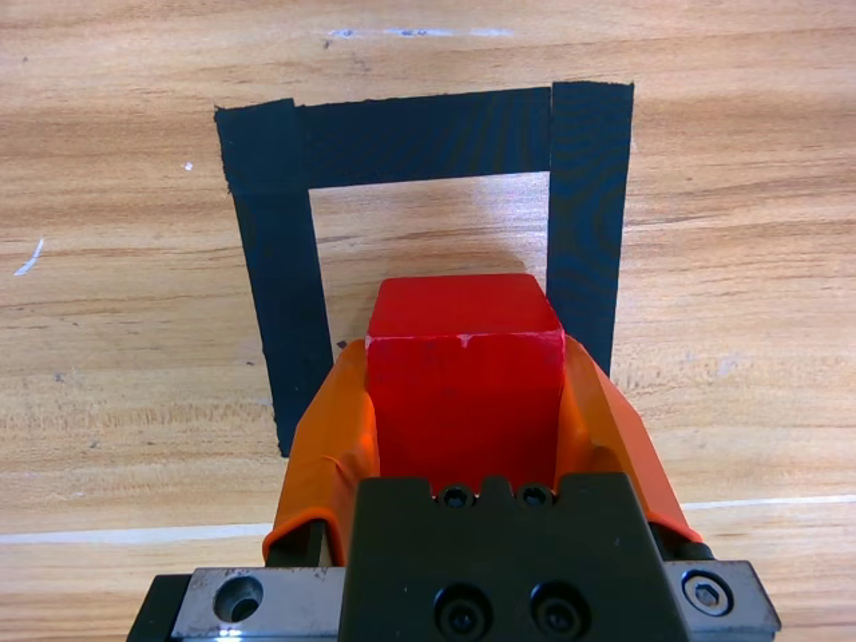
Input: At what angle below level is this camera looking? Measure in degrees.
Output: 68
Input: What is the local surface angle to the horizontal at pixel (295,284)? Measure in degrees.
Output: 0
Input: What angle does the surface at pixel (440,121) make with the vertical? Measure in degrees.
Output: 90
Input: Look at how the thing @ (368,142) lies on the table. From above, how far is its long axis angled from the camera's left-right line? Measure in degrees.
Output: 4
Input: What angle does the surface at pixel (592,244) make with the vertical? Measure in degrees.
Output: 90
